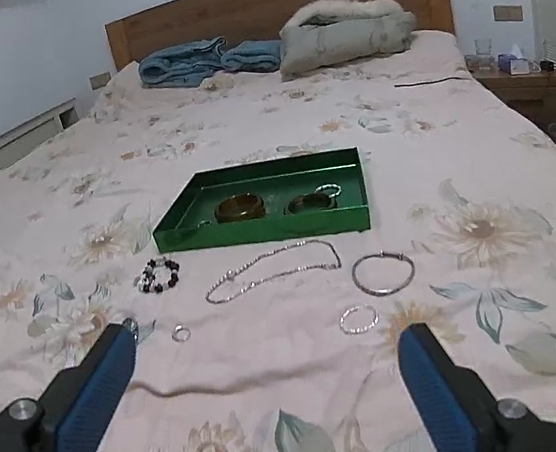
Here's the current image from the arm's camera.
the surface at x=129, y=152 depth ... 109.0 cm
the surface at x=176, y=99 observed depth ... 164.0 cm
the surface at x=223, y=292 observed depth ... 45.0 cm
